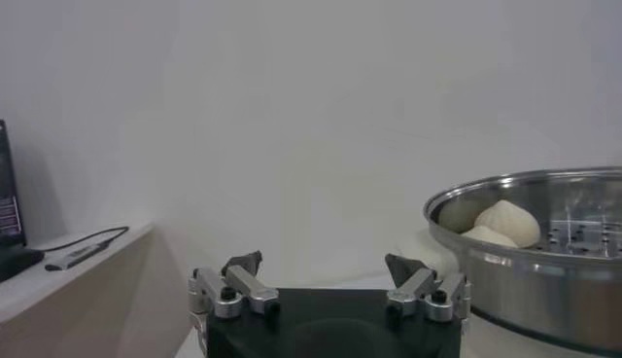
1. Is the point at (34, 59) more in the foreground than the point at (508, 259)? Answer yes or no.
No
2. Is the point at (272, 285) more in the foreground than the point at (416, 55)? Answer yes or no.
No
3. How far does the point at (31, 73) lie from the point of view of this shot, in centimeters?
About 62.4 cm
4. dist the point at (34, 59) to the point at (232, 115), in centimeters?
About 40.0 cm
5. Work out how far the point at (173, 123) is from the camera's viewpoint. (in centimeters)
About 64.0 cm
